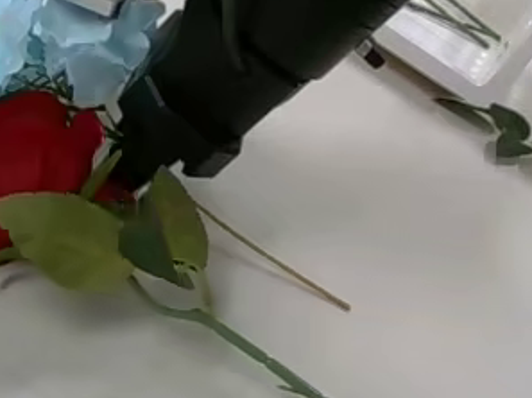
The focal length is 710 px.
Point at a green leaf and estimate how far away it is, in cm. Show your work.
Location: (68, 241)
Edge pixels: (16, 195), (124, 280)
Size in pixels = √((124 − 16)² + (280 − 195)²) = 137 px
Actual size ≈ 6.4 cm
Distance from the camera = focal length × actual size ÷ size in pixels = 710 × 6.4 ÷ 137 = 33.2 cm
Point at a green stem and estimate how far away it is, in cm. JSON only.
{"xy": [212, 323], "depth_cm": 37.4}
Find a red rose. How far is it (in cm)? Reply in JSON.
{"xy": [33, 140], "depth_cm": 32.2}
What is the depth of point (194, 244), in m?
0.344
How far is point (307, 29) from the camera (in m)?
0.335
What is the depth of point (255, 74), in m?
0.346
